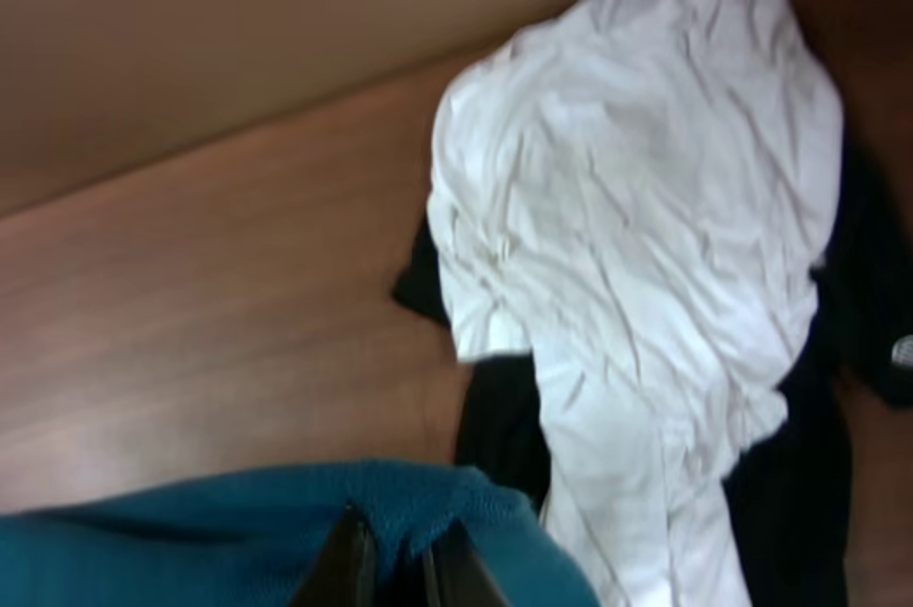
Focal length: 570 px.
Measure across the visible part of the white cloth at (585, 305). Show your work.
Actual span ≈ 26.4 cm
Edges: (445, 296), (809, 320)
Span in pixels = √((809 - 445)² + (320 - 296)²) = 365 px
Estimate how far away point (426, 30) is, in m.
0.501
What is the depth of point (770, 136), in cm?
42.5
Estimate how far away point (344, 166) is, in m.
0.528
